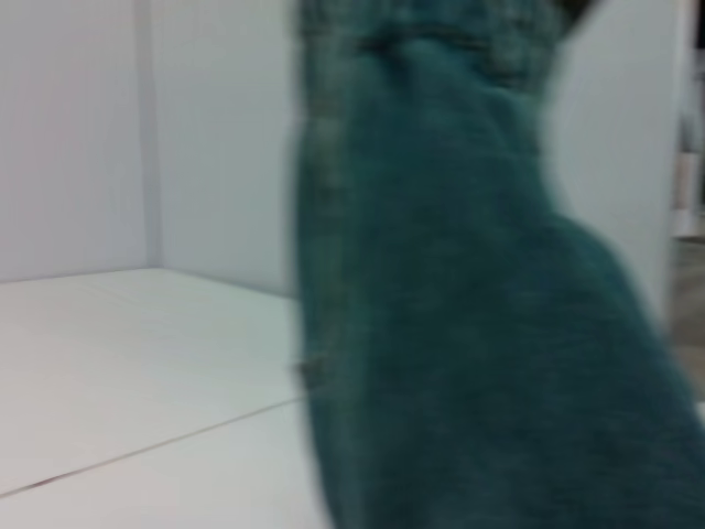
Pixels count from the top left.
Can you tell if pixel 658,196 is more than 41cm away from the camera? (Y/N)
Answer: Y
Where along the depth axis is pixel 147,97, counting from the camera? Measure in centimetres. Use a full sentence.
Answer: The camera is separated from pixel 147,97 by 100.1cm.
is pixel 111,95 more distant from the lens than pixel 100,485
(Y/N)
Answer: Y
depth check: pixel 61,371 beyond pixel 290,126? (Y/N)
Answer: N
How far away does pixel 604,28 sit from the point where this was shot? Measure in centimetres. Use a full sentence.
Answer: The depth of pixel 604,28 is 61.1cm.
